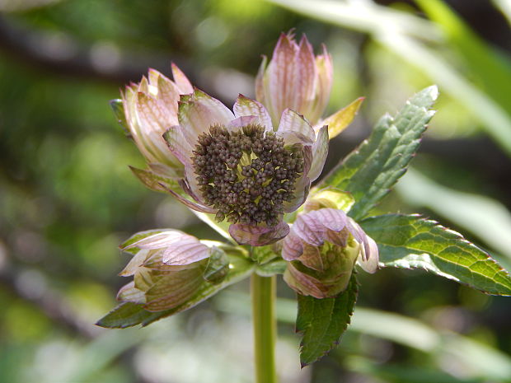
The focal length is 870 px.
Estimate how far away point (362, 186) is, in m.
0.15
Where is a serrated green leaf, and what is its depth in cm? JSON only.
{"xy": [202, 294], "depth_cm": 13.7}
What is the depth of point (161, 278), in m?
0.13
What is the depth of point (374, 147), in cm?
15.0
